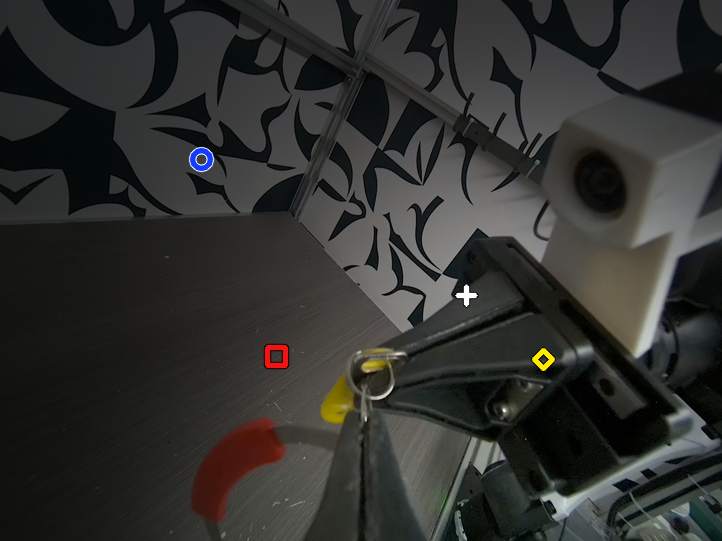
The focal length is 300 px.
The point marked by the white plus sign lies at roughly 0.133 m from the camera.
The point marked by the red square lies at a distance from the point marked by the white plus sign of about 0.453 m.
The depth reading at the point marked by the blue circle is 0.643 m.
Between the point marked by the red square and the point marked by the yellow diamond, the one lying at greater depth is the point marked by the red square.
